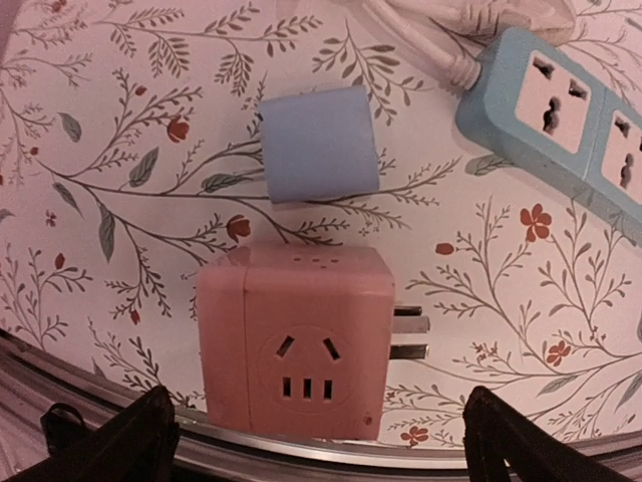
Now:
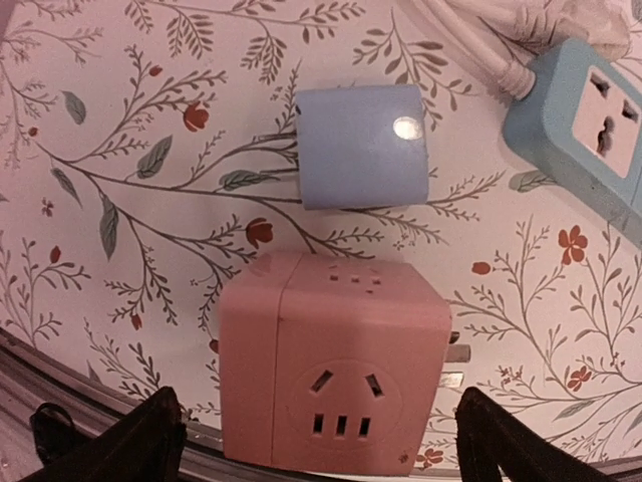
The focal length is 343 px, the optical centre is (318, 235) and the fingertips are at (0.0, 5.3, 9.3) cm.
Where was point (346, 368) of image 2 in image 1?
[305, 333]
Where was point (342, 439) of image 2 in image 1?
[309, 401]
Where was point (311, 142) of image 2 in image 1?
[273, 143]
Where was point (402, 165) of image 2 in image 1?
[354, 157]
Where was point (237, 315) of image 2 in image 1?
[210, 291]
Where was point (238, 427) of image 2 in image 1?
[219, 394]
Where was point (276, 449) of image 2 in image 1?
[253, 413]
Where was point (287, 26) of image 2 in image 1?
[253, 43]
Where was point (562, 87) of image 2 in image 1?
[503, 74]
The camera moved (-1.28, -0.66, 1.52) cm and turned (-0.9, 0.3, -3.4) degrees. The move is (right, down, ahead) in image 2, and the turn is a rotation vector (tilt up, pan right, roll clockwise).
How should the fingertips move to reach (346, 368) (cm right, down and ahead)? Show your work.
Same point in image 1: (305, 333)
Lens distortion: small
Corrected for the turn = (305, 333) rotated by (0.9, -0.3, 3.4) degrees = (298, 326)
Shift in x = 298 − 346 = -48 px
Pixels from centre = 298 − 318 = -20 px
Depth = (focal length × move right − pixels from centre × move ahead) / shift = (343 × (-1.28) − (-20) × 1.52) / (-48) = (-439.04 − (-30.4)) / (-48) = -408.64 / (-48) = 8.5 cm
Right of the camera ≈ 0.7 cm
Down from the camera ≈ 3.5 cm
Offset = (right, down, depth) − fingertips = (0.7, 3.5, 8.5) − (0.0, 5.3, 9.3) = (0.7, -1.8, -0.8) cm
If I closed now, would that point be between the fingertips? no
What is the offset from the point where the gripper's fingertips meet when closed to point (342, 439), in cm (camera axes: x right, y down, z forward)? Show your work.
Same point in image 1: (309, 401)
Lens distortion: too large to triangulate
Depth by eye ≈ 8.3 cm
Right of the camera ≈ 0.7 cm
Down from the camera ≈ 5.6 cm
Offset = (right, down, depth) − fingertips = (0.7, 5.6, 8.3) − (0.0, 5.3, 9.3) = (0.7, 0.3, -1.0) cm
If I closed now, would that point be between the fingertips? yes
